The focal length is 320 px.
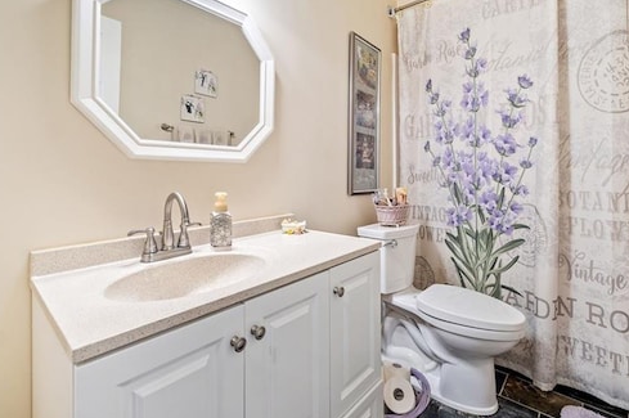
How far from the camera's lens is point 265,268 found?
927mm

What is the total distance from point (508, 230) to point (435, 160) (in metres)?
0.57

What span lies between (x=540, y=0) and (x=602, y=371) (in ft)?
6.01

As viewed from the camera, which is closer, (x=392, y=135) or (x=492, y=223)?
(x=492, y=223)

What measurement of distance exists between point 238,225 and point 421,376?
1.11m

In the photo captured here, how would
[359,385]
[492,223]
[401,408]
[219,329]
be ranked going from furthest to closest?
[492,223]
[401,408]
[359,385]
[219,329]

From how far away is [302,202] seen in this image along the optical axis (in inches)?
62.6

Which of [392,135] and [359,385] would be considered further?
[392,135]

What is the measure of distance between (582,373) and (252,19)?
225 cm

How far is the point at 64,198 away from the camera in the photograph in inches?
34.7

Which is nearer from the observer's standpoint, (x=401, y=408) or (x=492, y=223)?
(x=401, y=408)

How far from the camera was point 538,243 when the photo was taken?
165 centimetres

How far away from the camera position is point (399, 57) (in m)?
2.11

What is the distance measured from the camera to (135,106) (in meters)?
1.00

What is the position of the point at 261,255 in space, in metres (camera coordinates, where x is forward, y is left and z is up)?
(1.07, 0.17, -0.15)

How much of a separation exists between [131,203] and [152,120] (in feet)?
0.91

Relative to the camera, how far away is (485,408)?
5.00 ft

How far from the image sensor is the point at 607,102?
1474mm

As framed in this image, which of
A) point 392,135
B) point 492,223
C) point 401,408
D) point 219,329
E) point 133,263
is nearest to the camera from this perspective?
point 219,329

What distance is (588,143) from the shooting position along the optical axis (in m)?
1.53

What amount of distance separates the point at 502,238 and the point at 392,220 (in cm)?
61

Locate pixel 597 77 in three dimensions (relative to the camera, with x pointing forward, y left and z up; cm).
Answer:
(149, -133, 62)

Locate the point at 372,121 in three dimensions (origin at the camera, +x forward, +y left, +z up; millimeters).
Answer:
(2011, -365, 557)
